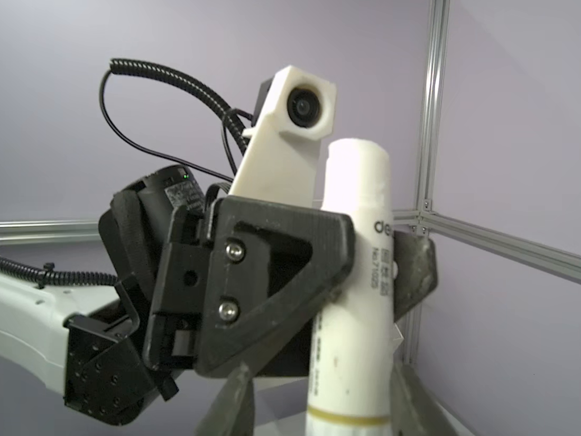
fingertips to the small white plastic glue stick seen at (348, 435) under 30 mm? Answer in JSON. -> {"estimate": true}
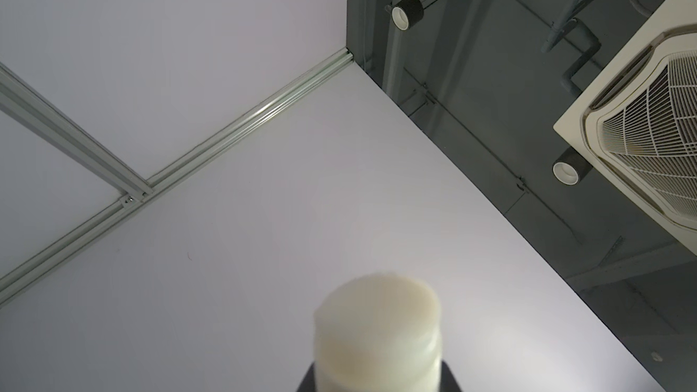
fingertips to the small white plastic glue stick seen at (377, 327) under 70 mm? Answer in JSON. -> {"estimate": true}
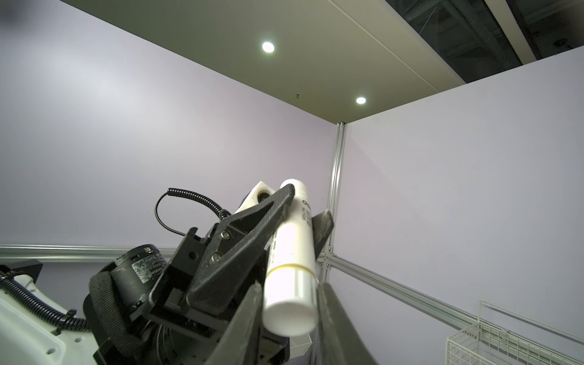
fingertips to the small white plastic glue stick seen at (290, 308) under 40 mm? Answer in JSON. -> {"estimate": true}
